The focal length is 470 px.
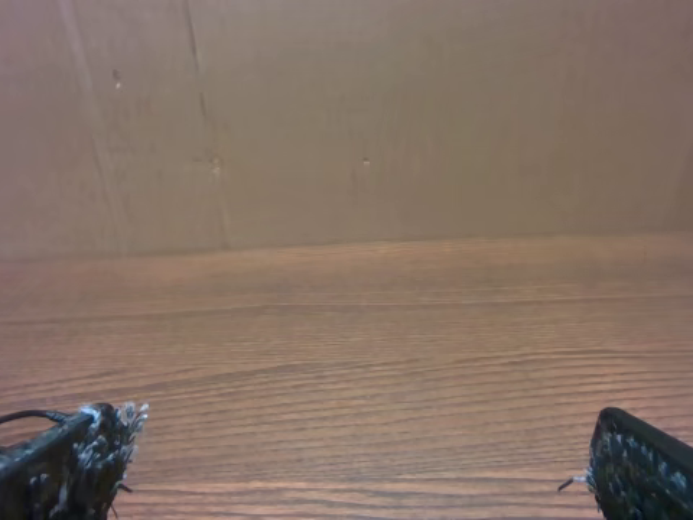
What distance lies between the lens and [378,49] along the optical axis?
1.770 feet

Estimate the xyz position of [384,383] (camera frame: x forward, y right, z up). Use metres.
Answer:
(0.381, 0.032, -0.100)

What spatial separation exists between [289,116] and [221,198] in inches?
5.58

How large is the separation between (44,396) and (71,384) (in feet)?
0.068

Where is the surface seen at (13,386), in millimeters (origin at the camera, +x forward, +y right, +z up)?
(415, -288, -109)

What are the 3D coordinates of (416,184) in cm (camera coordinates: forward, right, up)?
(60.6, 9.2, 9.9)

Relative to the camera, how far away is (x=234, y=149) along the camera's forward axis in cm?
59.5

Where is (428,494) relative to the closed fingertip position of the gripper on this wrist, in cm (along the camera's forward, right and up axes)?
(19.1, 4.7, -11.0)

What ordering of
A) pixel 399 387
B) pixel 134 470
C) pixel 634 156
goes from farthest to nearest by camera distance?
pixel 634 156
pixel 399 387
pixel 134 470

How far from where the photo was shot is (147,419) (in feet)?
1.196

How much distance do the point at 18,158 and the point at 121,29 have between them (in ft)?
0.722

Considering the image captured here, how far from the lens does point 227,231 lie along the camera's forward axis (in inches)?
25.23

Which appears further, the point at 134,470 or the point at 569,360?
the point at 569,360

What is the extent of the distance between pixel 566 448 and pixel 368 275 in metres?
0.295

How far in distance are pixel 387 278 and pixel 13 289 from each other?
45.6 centimetres

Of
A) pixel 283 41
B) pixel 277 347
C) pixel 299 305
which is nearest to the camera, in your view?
pixel 277 347

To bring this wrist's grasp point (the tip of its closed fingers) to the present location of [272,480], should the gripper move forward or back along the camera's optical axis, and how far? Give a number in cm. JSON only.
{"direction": "forward", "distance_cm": 21.1}

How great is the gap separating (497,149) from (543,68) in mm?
106

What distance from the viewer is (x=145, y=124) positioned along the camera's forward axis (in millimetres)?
585

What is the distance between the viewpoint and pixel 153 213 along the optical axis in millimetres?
633

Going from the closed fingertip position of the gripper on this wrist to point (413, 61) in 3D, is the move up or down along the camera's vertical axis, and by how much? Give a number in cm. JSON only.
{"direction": "up", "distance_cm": 26.7}

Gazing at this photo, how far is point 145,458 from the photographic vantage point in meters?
0.330

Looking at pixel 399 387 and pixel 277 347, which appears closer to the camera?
pixel 399 387

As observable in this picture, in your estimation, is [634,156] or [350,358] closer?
[350,358]

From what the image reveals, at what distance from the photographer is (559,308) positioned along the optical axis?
0.461 meters

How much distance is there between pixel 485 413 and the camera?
34.3 cm

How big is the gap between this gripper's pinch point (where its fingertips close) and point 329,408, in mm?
277
